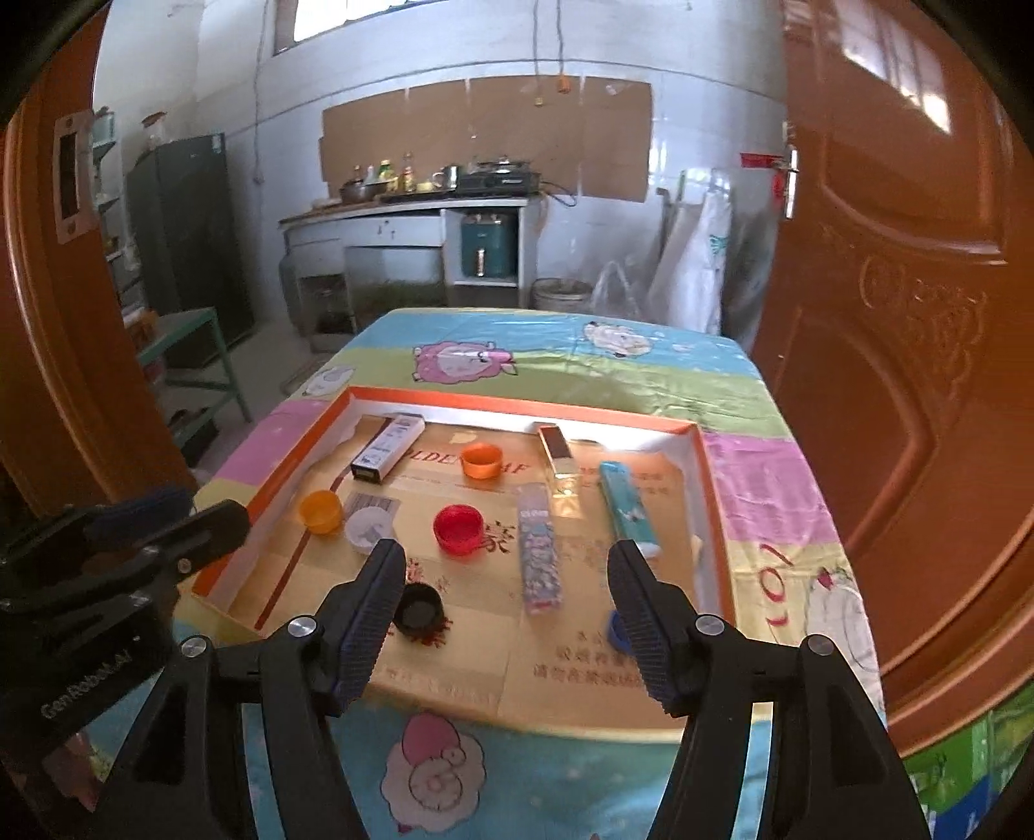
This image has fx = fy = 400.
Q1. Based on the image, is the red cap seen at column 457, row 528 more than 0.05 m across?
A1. No.

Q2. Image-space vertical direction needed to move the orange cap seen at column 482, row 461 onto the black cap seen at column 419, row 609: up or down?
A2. Down.

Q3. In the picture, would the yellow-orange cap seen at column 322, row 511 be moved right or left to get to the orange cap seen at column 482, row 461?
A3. Right.

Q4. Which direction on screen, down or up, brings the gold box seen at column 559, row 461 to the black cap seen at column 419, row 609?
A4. Down.

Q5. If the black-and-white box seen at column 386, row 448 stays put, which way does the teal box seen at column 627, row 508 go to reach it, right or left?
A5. Left.

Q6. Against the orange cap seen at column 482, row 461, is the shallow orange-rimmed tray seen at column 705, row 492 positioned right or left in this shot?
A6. Right.

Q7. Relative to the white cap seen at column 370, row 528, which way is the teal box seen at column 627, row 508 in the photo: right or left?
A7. Right.

